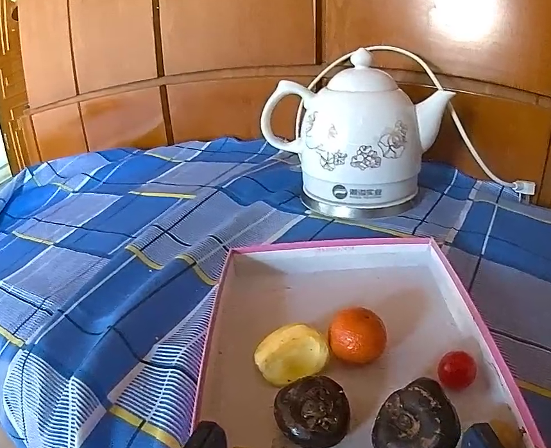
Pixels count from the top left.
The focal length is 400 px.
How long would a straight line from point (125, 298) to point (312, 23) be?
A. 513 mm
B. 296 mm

A

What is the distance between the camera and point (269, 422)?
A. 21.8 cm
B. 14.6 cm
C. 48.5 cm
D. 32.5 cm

A

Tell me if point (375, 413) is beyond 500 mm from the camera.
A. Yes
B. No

B

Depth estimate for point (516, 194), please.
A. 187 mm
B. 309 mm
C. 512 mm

C

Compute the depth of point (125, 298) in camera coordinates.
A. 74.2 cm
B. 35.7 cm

B

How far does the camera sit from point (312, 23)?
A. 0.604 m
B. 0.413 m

A

